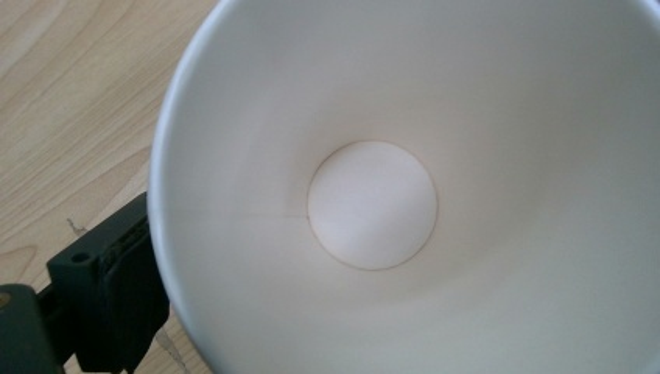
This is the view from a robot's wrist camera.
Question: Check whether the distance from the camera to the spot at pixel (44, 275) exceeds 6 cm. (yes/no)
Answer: yes

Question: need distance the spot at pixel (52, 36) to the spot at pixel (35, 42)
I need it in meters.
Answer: 0.008 m

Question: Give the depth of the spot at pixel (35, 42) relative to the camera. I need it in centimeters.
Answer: 16.0 cm

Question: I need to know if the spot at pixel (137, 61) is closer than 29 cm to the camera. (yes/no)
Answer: yes

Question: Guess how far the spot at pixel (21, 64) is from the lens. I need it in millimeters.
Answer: 159 mm

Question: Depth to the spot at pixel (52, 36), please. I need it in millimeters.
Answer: 160 mm

